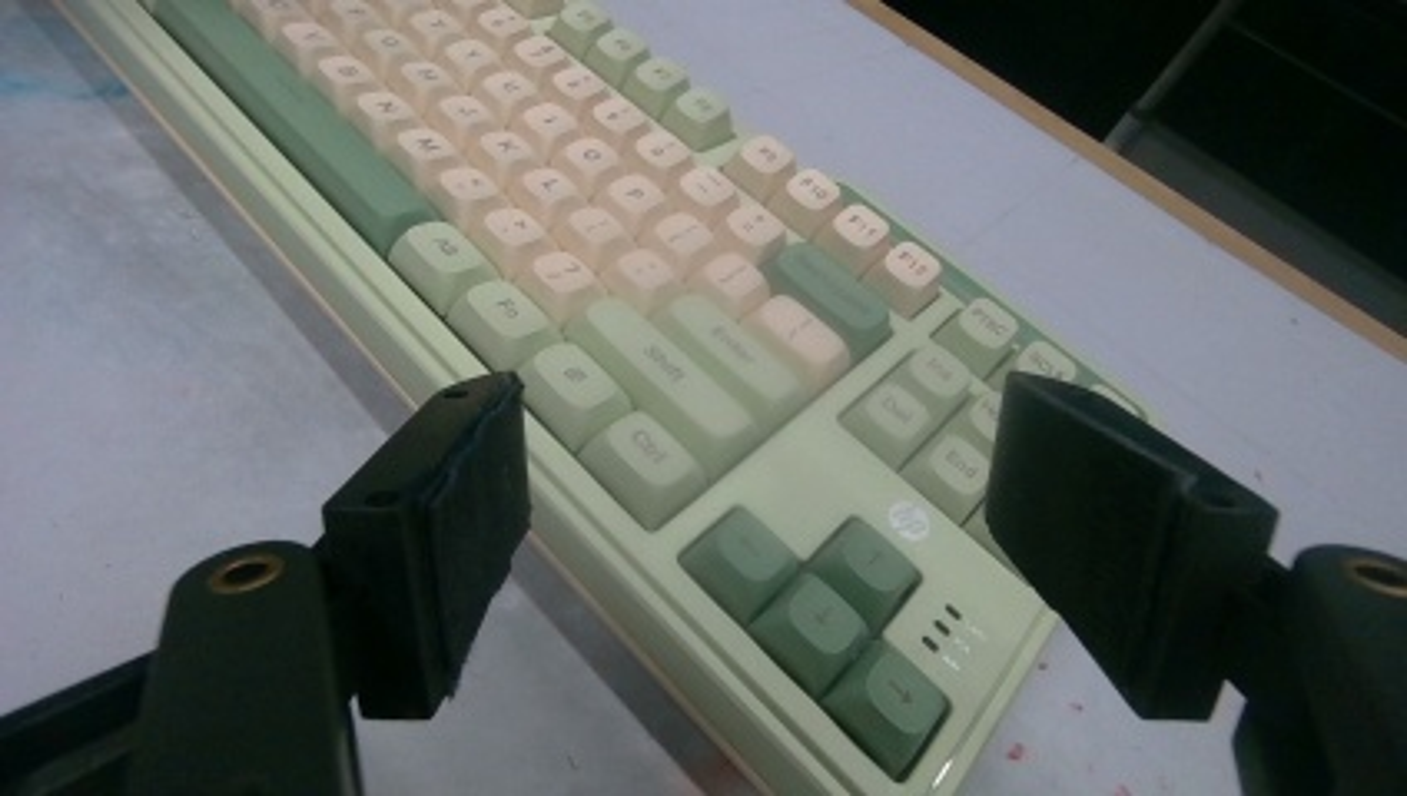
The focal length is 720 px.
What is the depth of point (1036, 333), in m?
0.213
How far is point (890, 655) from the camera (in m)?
0.137
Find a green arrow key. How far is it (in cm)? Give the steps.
Pixel: (821, 615)
Edge pixels: (778, 598), (843, 664)
Size in pixels = √((843 - 778)² + (664 - 598)²) = 93 px
Physical size ≈ 1.7 cm
Depth = focal length · physical size / size in pixels = 720 · 1.7 / 93 = 13.2 cm
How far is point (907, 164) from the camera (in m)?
0.330
